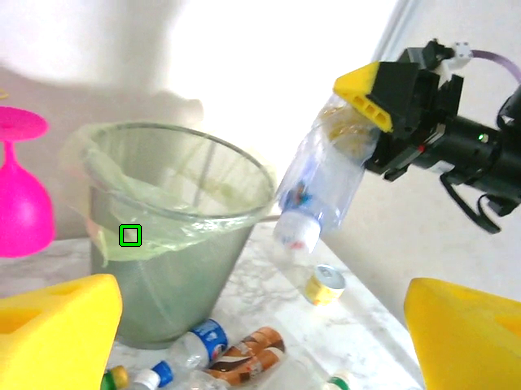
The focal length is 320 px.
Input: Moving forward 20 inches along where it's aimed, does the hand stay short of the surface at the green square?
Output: no
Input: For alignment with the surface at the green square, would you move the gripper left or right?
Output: left
